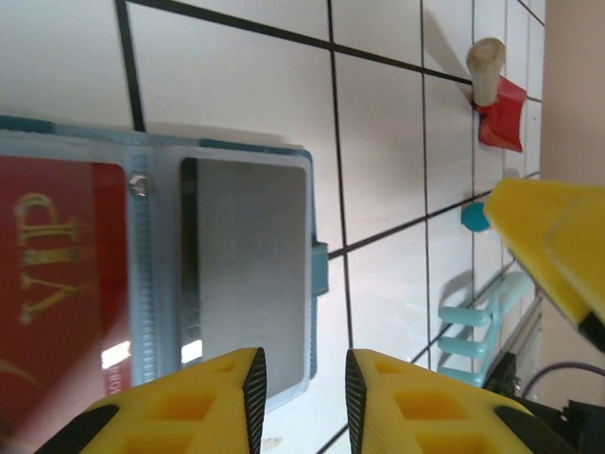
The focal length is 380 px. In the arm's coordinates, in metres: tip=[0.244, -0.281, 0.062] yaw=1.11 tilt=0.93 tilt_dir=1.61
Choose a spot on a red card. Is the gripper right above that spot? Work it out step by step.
Red card: pixel (63, 279)
Going straight down, the gripper lands at: (207, 329)
Offset right in the picture ≈ -0.042 m
Offset up in the picture ≈ 0.023 m
Picture right, in the arm's axes = (cos(yaw), sin(yaw)) = (cos(1.11), sin(1.11)) = (0.445, 0.896)
Picture up, in the arm's axes = (-sin(yaw), cos(yaw)) = (-0.896, 0.445)
Move = offset right × picture right + offset up × picture up = -0.042 × (0.445, 0.896) + 0.023 × (-0.896, 0.445) = (-0.039, -0.027) m
Goal = tip + move = (0.244, -0.281) + (-0.039, -0.027) = (0.205, -0.308) m
Length of the move = √((-0.039)² + (-0.027)²) = 0.047 m
Lined up (within 0.02 m)? 0.047 ≥ 0.02, so no
